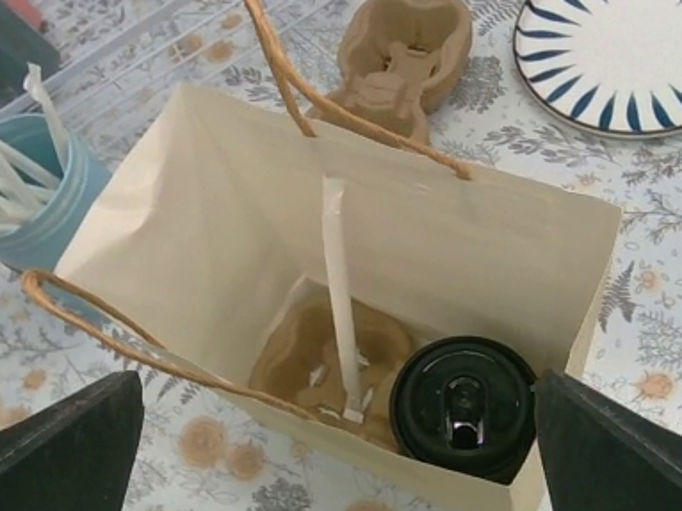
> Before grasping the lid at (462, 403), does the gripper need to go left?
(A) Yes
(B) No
(B)
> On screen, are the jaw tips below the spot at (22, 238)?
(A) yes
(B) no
(A)
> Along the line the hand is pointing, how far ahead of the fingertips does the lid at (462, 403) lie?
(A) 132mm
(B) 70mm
(A)
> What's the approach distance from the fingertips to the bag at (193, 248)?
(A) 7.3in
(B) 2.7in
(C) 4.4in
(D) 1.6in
(A)
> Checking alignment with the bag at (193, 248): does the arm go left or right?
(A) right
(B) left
(B)
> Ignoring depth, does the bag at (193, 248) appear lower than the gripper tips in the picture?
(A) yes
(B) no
(B)
